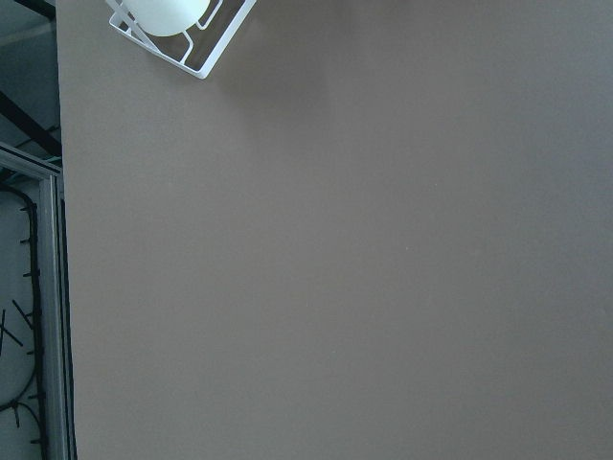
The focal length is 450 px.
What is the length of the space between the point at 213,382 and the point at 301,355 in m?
0.088

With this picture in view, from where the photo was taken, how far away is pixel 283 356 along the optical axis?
408mm

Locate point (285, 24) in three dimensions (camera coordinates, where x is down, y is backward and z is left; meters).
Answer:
(-0.218, -0.466, 0.022)

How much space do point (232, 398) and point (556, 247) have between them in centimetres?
31.7

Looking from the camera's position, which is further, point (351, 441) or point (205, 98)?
point (205, 98)

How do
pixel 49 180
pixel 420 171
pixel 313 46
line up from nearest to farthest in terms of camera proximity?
pixel 420 171, pixel 313 46, pixel 49 180

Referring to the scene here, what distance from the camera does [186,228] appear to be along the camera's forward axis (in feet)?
1.467

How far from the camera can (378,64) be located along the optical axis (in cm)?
44.0

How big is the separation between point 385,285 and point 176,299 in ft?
0.663

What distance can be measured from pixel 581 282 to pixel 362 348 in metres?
0.194

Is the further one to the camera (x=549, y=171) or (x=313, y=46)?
(x=313, y=46)

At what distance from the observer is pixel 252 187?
442 millimetres

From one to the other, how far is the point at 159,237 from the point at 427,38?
331mm

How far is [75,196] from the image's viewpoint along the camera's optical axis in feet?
1.569

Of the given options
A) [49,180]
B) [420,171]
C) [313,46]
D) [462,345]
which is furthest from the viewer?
[49,180]

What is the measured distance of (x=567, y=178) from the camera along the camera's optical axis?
0.391 meters

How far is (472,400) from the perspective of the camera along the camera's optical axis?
37.4 cm

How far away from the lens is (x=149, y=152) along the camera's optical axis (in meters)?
0.469

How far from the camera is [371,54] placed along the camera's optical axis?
443mm

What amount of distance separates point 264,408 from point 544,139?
1.148ft

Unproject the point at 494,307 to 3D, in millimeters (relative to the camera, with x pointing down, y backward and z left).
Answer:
(64, -384, -162)

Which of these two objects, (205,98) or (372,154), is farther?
(205,98)

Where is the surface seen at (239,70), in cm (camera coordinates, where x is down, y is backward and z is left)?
(-17.0, -46.7, 7.0)
